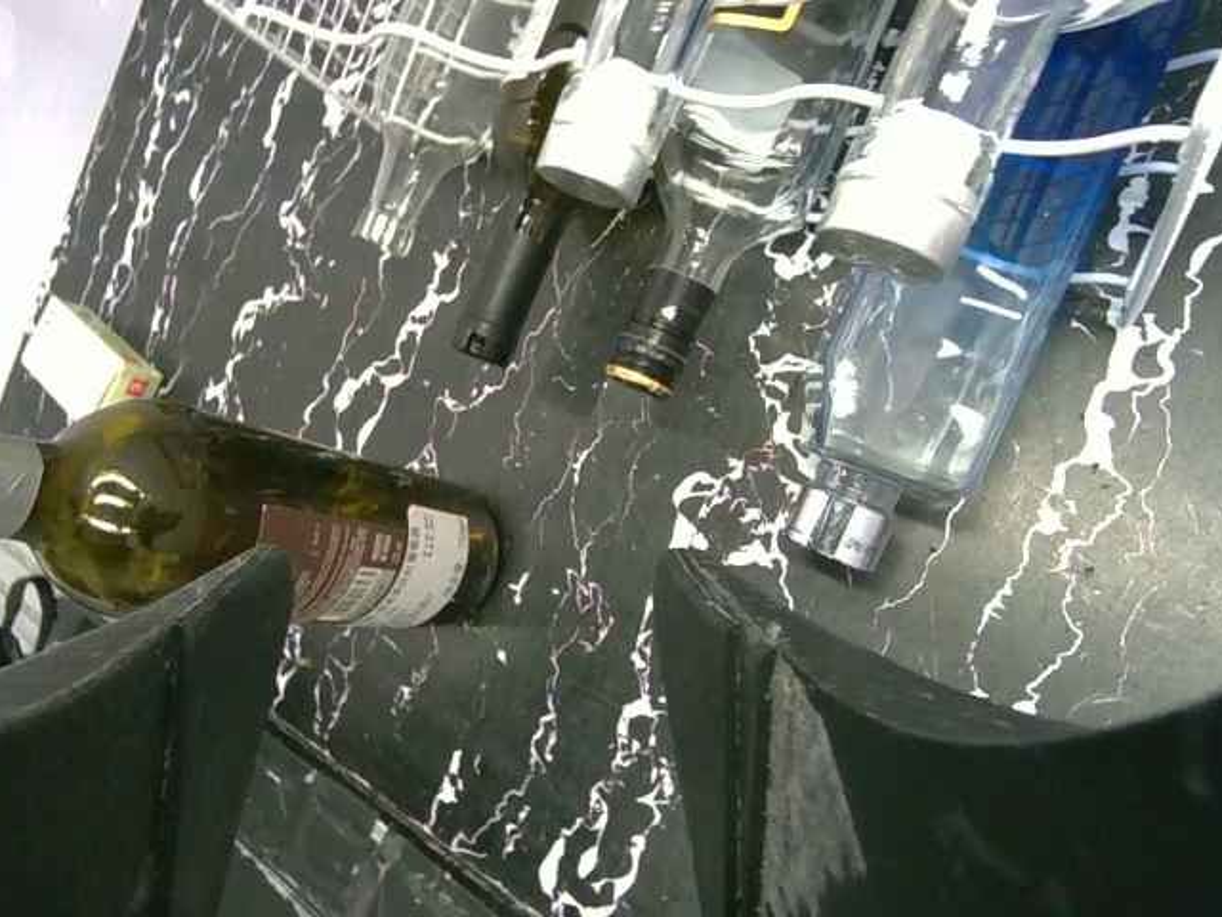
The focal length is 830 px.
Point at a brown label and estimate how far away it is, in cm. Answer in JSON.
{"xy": [344, 553], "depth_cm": 30.9}
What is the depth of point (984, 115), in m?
0.190
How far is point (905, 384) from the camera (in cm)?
26.8
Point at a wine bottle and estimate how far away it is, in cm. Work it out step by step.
Position in the image: (159, 488)
Edge pixels: (97, 609), (105, 407)
Size in pixels = √((105 − 97)² + (609 − 407)²) = 202 px
Actual size ≈ 6.3 cm
Distance from the camera = focal length × actual size / size in pixels = 830 × 6.3 / 202 = 25.9 cm
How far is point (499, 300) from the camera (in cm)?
37.1
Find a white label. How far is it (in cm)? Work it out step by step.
Position in the image: (422, 591)
Edge pixels: (398, 625), (450, 514)
Size in pixels = √((450 − 398)² + (625 − 514)²) = 123 px
Actual size ≈ 5.2 cm
Distance from the camera = focal length × actual size / size in pixels = 830 × 5.2 / 123 = 35.1 cm
